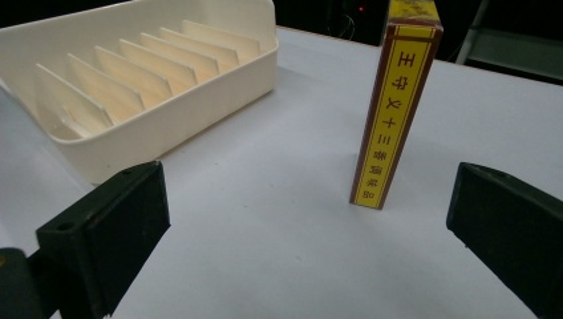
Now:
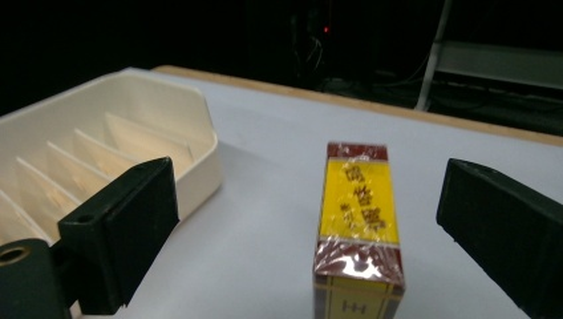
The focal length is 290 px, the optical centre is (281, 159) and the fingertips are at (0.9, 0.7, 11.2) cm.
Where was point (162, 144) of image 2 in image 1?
[231, 40]
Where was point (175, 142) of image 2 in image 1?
[245, 37]
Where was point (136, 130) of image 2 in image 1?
[206, 30]
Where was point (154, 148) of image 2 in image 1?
[223, 43]
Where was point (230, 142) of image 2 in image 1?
[280, 64]
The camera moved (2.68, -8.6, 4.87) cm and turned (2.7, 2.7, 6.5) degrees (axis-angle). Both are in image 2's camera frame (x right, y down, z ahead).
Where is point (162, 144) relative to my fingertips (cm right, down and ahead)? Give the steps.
In image 1: (231, 40)
Lens distortion: small
Without the rotation = (231, 40) rotated by (-2.7, -2.7, -6.5) degrees = (205, 62)
Parallax in y = 62 - 144 = -82 px
Pixels from centre = 62 - 159 = -97 px
Depth = (focal length * move down - pixels from centre * move ahead) / parallax = (290 * (-8.6) - (-97) * 4.87) / (-82) = (-2494 - (-472.39)) / (-82) = -2021.61 / (-82) = 24.7 cm
Right of the camera = (x - centre x) * depth / focal length = (162 - 281) * 24.7 / 290 = -10.1 cm
Down from the camera = (y - centre y) * depth / focal length = (144 - 159) * 24.7 / 290 = -1.3 cm
From the fingertips = (right, down, depth) - fingertips = (-10.1, -1.3, 24.7) - (0.9, 0.7, 11.2) = (-11.0, -2.0, 13.5) cm
Between the fingers? no
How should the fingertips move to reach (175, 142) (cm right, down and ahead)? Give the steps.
In image 1: (245, 37)
Lens distortion: small
Without the rotation = (245, 37) rotated by (-2.7, -2.7, -6.5) degrees = (219, 57)
Parallax in y = 57 - 142 = -85 px
Pixels from centre = 57 - 159 = -102 px
Depth = (focal length * move down - pixels from centre * move ahead) / parallax = (290 * (-8.6) - (-102) * 4.87) / (-85) = (-2494 - (-496.74)) / (-85) = -1997.26 / (-85) = 23.5 cm
Right of the camera = (x - centre x) * depth / focal length = (175 - 281) * 23.5 / 290 = -8.6 cm
Down from the camera = (y - centre y) * depth / focal length = (142 - 159) * 23.5 / 290 = -1.4 cm
From the fingertips = (right, down, depth) - fingertips = (-8.6, -1.4, 23.5) - (0.9, 0.7, 11.2) = (-9.5, -2.1, 12.3) cm
Between the fingers? no
